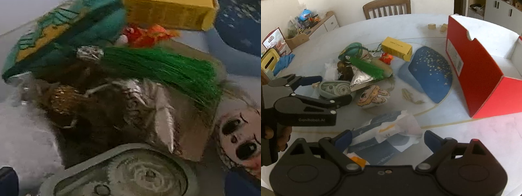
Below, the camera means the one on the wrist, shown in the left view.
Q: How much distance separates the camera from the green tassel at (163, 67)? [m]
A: 0.199 m
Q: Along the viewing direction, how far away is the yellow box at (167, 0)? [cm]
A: 26.7 cm
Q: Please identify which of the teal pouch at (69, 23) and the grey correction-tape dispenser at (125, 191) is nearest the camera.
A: the grey correction-tape dispenser
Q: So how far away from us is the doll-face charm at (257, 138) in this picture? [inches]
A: 6.7 in
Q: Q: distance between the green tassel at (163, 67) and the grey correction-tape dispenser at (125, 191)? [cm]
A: 8.0 cm
